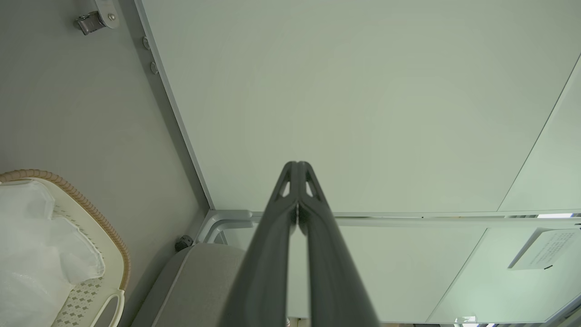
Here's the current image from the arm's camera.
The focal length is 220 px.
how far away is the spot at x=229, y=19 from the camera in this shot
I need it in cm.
Its depth is about 54.4 cm.

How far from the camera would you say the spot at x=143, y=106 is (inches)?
About 25.6 in from the camera.

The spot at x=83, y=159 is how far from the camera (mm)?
Estimated at 472 mm.

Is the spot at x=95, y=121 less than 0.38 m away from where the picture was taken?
No.

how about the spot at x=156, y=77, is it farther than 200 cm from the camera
No.

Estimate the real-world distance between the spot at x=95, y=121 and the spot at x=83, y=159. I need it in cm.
It's about 9.4 cm.

